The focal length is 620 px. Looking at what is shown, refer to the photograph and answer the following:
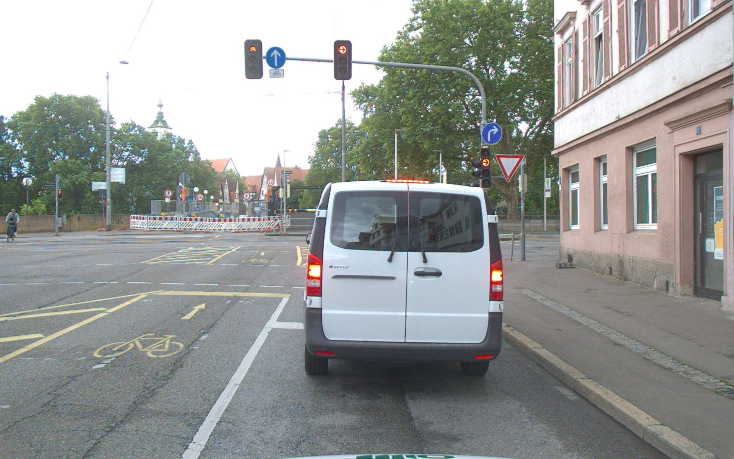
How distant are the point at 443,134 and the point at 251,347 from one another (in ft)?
118

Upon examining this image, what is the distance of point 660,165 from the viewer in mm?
12360

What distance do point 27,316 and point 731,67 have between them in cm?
1125

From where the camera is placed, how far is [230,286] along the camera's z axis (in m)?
13.1

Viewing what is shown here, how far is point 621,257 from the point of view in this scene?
566 inches

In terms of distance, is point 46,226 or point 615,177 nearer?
point 615,177

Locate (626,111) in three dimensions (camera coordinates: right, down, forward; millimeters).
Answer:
(5787, -2480, 14087)

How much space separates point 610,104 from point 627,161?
5.46 ft

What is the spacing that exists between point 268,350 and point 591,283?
8.93m

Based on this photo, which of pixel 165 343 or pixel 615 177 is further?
pixel 615 177

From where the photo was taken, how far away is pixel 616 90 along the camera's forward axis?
14.7m

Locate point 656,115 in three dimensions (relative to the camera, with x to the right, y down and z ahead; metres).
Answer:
(5.73, -2.13, 12.49)

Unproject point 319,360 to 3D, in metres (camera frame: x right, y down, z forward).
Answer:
(-0.46, 1.09, 5.25)

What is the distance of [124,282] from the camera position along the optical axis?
13257 mm

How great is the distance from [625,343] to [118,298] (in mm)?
8394

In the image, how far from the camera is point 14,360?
6.66m

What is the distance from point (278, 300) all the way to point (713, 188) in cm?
826

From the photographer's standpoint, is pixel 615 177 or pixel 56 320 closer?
pixel 56 320

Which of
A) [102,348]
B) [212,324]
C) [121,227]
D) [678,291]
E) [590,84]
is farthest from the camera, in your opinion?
[121,227]

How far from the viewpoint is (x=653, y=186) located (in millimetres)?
13195

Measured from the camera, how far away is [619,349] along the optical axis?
7237 millimetres

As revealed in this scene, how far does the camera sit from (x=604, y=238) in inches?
616

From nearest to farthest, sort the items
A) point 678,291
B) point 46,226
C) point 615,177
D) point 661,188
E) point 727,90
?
point 727,90
point 678,291
point 661,188
point 615,177
point 46,226
